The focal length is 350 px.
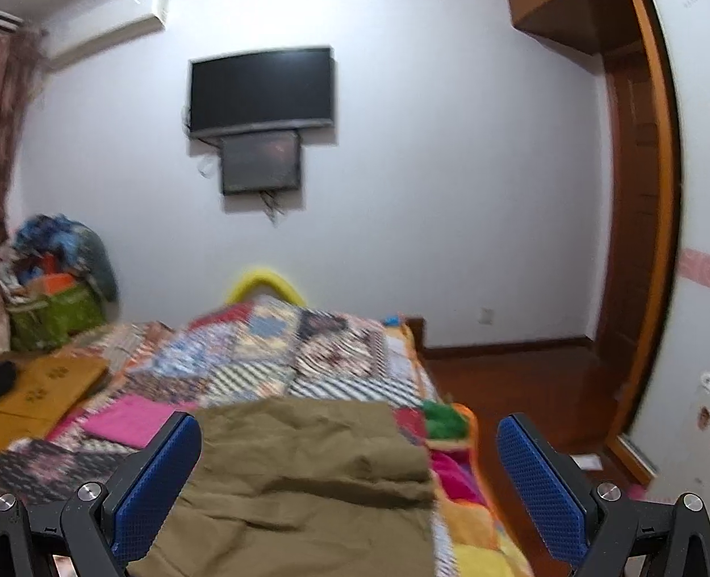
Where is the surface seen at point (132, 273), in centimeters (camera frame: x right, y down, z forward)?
(-125.1, -11.0, 169.5)

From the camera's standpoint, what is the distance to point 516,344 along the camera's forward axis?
2033 mm

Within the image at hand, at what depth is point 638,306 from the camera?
153.2cm

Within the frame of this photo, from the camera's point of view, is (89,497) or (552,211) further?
(552,211)

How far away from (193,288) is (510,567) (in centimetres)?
185.0

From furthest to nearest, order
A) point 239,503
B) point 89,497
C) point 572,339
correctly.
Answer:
point 572,339 → point 239,503 → point 89,497

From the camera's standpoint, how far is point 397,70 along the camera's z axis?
5.133ft

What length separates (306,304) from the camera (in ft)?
6.079

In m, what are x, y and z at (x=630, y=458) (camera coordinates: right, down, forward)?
(1.058, 0.612, 0.907)

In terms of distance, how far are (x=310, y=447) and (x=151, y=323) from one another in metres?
1.034

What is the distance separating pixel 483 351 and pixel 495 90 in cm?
153.6

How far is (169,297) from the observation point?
1757 mm

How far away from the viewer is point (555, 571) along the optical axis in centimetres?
64.1

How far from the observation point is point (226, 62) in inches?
55.74

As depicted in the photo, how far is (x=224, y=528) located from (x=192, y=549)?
0.047 meters

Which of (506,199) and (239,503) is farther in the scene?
(506,199)

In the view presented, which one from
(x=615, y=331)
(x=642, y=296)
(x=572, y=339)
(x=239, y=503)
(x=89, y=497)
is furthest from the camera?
(x=572, y=339)

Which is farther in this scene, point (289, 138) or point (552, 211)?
point (552, 211)

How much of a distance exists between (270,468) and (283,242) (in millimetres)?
1447

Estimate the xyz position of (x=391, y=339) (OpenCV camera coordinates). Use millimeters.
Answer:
(93, 130, 884)

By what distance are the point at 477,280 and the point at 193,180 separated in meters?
1.632

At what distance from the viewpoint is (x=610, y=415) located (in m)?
1.306

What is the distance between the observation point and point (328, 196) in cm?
171.7
